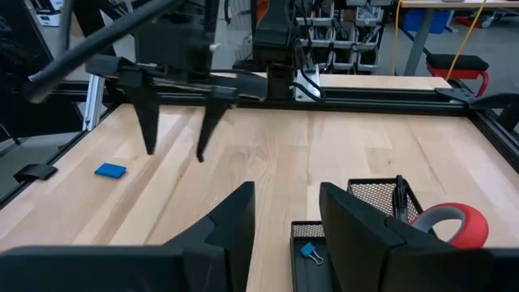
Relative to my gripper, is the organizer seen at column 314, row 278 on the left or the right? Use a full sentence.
Relative to the end effector, the organizer seen at column 314, row 278 falls on the right.
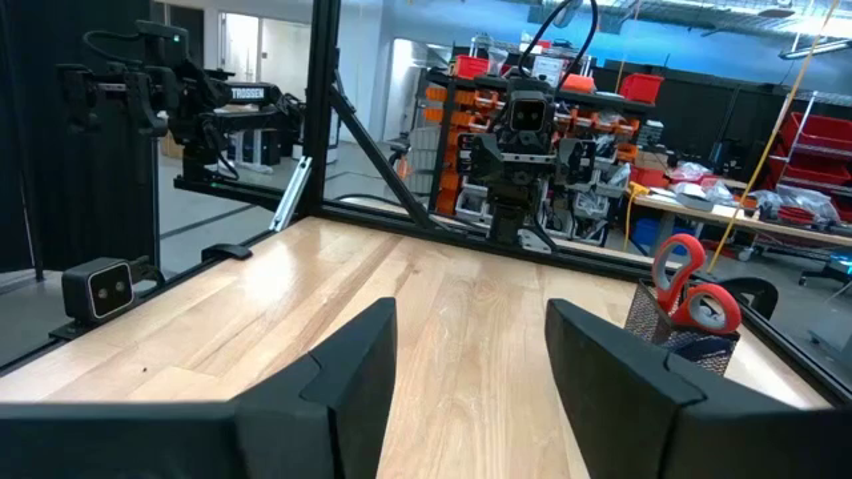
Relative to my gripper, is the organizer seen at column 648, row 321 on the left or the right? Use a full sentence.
Relative to the end effector, the organizer seen at column 648, row 321 falls on the right.
